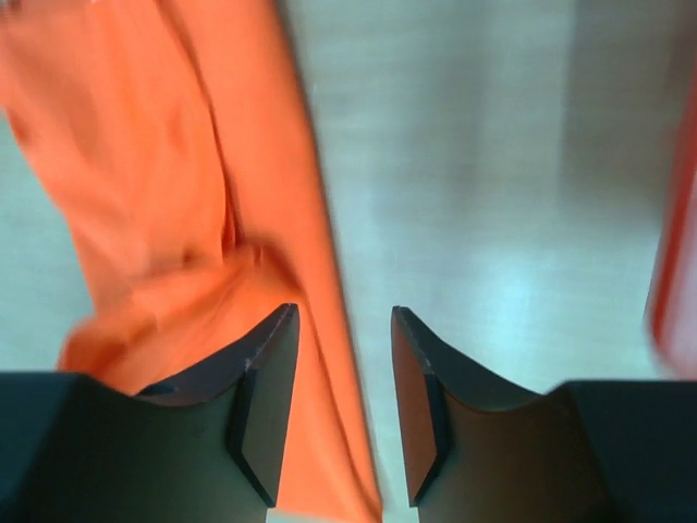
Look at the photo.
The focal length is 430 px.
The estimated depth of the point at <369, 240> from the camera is 21.4 cm.
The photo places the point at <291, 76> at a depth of 19.8 cm.
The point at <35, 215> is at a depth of 32.7 cm.
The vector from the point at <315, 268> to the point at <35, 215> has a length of 24.9 cm.
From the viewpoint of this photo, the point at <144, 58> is 22.0 cm away.
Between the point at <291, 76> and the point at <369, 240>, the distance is 8.5 cm.
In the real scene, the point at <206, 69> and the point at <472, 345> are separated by 19.0 cm, point to point.
